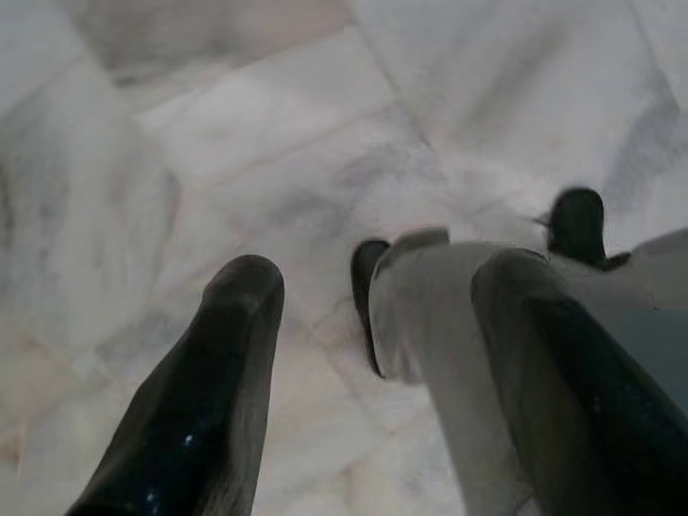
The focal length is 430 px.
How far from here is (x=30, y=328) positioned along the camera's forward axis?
0.595 m

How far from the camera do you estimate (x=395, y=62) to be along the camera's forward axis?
0.556 m

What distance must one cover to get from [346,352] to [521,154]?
1.170ft

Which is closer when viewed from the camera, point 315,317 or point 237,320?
point 237,320

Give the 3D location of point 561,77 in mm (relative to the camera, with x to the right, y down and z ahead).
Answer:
(273, -240, 566)

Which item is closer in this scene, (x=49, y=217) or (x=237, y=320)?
(x=237, y=320)

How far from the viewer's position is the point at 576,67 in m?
0.564

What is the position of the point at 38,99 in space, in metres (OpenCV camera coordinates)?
(-0.401, -0.208, 0.547)

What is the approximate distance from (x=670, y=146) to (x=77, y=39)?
780mm

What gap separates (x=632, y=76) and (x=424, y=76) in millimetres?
273

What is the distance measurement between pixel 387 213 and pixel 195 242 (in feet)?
0.856

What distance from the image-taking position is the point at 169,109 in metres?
0.553

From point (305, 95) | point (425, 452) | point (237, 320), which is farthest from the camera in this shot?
point (425, 452)

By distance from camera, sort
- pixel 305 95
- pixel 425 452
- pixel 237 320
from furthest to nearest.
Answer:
pixel 425 452 > pixel 305 95 > pixel 237 320

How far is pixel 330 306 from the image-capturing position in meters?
0.599

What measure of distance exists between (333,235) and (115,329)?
12.98 inches

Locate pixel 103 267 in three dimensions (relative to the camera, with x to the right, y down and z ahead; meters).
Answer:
(-0.336, 0.007, 0.584)

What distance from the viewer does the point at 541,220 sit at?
59.3 centimetres

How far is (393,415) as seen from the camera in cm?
62.6

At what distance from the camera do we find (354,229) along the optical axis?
58.5 centimetres

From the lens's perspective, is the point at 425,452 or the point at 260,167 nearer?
the point at 260,167

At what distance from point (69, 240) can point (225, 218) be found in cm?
21.4

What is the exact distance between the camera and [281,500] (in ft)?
2.124
